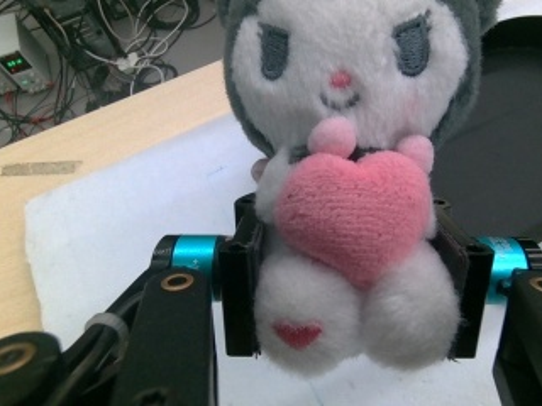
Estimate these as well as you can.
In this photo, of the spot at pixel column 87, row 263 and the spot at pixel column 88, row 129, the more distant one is the spot at pixel column 88, row 129.
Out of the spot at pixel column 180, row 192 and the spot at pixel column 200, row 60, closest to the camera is the spot at pixel column 180, row 192.
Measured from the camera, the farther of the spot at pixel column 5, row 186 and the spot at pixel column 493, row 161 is the spot at pixel column 5, row 186.
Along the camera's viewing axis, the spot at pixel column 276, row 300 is 5.7 cm out.
